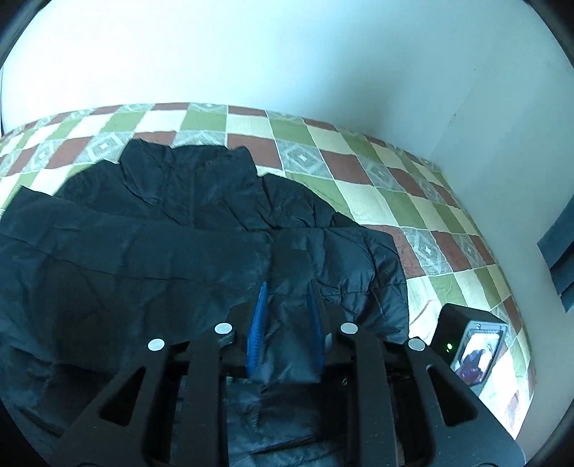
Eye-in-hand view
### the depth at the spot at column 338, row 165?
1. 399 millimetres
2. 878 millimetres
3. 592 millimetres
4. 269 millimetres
1

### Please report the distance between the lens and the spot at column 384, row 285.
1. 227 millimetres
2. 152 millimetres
1

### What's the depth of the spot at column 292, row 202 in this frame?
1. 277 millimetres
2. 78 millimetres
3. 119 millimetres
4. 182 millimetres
1

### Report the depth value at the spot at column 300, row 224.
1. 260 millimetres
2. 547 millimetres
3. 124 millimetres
1

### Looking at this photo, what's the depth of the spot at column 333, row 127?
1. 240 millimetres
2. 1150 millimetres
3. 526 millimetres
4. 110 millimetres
3

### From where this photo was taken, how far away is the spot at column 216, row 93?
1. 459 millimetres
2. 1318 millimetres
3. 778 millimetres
1

